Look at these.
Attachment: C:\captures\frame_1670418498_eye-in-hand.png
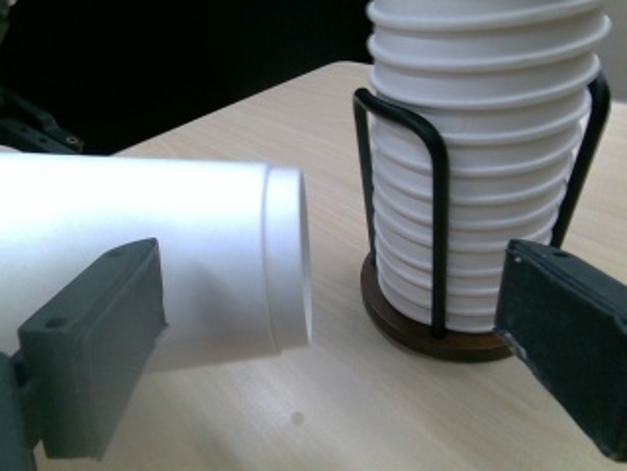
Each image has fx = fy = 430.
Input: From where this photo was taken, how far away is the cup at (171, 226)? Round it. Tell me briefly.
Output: Approximately 0.12 meters.
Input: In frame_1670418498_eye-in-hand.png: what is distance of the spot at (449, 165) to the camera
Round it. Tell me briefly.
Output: Depth: 0.17 meters.
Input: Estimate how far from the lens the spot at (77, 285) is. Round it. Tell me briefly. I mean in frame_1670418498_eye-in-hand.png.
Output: 0.07 meters from the camera.
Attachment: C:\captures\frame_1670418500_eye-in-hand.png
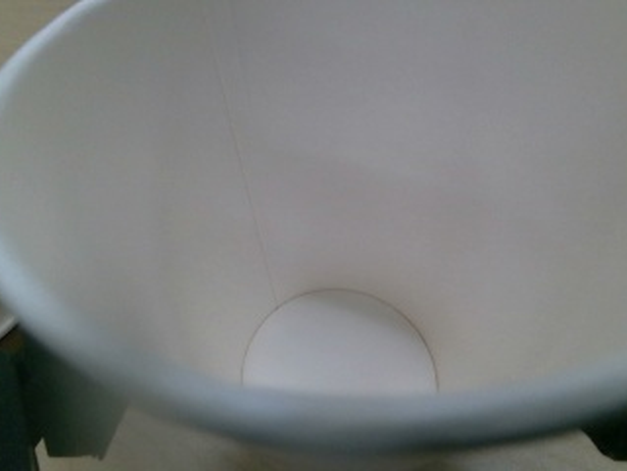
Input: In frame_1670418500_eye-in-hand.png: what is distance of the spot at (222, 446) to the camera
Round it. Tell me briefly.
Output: Looks like 0.12 meters.
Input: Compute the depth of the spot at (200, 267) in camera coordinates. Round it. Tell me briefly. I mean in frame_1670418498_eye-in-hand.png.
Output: 0.11 meters from the camera.
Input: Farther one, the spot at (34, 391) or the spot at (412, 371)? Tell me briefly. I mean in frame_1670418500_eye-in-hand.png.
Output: The spot at (412, 371).
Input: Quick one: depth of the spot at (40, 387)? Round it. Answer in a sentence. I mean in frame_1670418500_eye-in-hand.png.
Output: It's roughly 0.06 meters from the lens.
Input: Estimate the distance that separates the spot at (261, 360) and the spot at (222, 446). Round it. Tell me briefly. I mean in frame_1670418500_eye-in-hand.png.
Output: Around 0.03 meters.
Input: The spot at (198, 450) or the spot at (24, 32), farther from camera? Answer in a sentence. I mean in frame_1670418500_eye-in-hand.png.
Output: The more distant is the spot at (24, 32).
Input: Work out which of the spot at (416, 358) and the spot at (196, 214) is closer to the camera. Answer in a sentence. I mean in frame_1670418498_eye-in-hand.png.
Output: The closer one is the spot at (196, 214).
